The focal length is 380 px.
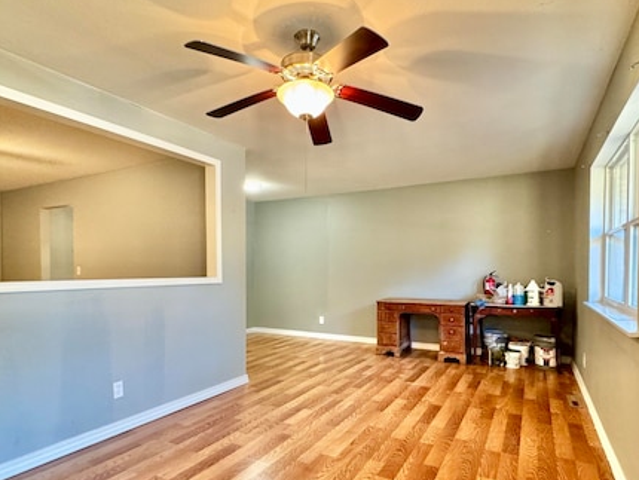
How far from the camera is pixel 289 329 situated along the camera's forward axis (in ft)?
21.2

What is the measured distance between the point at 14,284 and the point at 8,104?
104cm

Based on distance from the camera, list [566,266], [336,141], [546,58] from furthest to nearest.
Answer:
1. [566,266]
2. [336,141]
3. [546,58]

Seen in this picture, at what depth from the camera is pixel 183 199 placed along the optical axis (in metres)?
4.10

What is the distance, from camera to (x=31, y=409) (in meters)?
2.24

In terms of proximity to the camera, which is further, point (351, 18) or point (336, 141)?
point (336, 141)

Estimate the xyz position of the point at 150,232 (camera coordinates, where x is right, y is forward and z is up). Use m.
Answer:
(-1.85, 4.33, 0.06)

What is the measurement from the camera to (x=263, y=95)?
6.87 feet

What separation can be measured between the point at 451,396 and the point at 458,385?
0.36 metres

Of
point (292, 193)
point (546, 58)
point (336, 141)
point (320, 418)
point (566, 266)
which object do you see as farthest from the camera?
point (292, 193)

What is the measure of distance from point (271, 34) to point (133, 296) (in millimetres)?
2019

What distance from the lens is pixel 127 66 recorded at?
2402mm

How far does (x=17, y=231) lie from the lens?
591cm

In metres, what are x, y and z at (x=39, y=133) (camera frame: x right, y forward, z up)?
(-2.45, 3.56, 0.91)

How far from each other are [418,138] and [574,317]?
281cm

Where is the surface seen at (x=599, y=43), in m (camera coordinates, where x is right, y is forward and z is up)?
(1.48, 2.08, 1.02)

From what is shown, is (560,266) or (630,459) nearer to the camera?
(630,459)

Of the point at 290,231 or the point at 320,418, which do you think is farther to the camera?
the point at 290,231

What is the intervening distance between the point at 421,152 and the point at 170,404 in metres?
3.32

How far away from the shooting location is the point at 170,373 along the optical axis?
3.06 m

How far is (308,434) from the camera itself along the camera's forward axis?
2527 millimetres

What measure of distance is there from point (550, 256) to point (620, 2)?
11.4ft

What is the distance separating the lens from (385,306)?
4.98 meters
